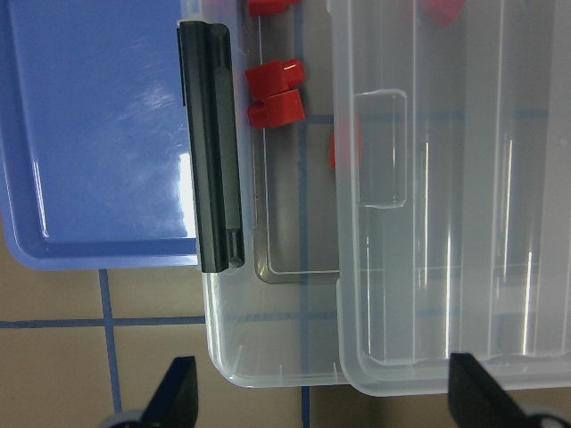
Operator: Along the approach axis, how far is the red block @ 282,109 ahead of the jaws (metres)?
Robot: 0.277 metres forward.
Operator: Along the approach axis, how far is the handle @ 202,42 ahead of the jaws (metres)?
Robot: 0.138 metres forward.
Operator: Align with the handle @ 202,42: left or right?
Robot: Confirmed: left.
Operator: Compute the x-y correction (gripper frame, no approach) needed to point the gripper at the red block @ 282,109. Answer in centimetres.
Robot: Move the gripper 2.0 centimetres left and 13.5 centimetres up.
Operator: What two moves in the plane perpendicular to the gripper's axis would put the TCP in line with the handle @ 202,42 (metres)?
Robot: To center the handle @ 202,42 on the tool axis, the gripper moves 0.071 metres left and 0.160 metres up.
